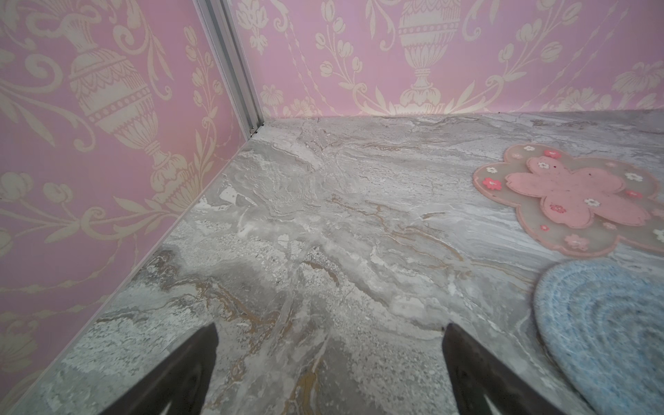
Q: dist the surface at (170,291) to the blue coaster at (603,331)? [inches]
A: 12.4
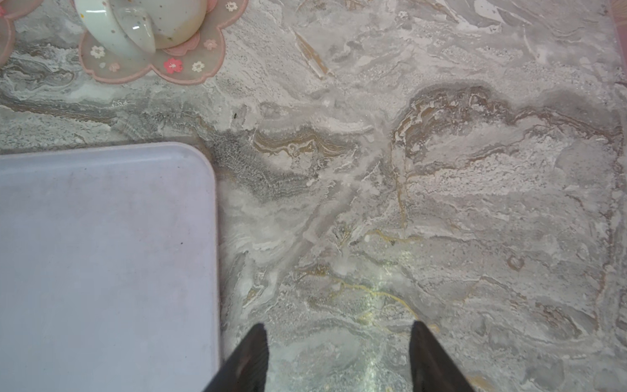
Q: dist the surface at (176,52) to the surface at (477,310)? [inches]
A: 12.7
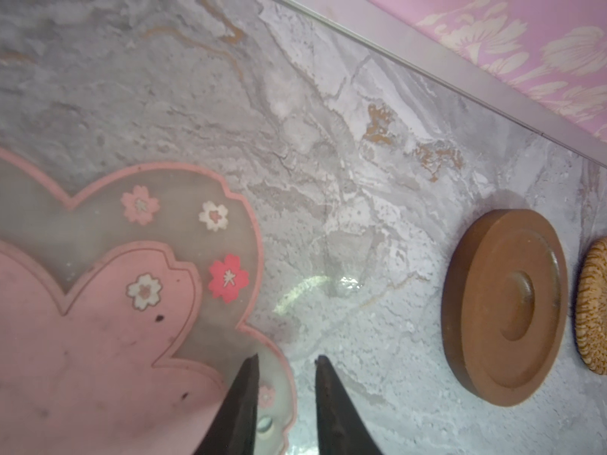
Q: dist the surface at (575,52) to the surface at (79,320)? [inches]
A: 11.1
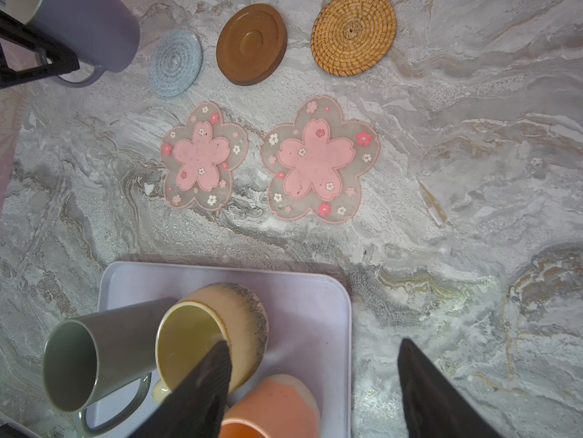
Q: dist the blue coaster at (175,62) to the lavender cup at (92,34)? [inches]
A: 5.4
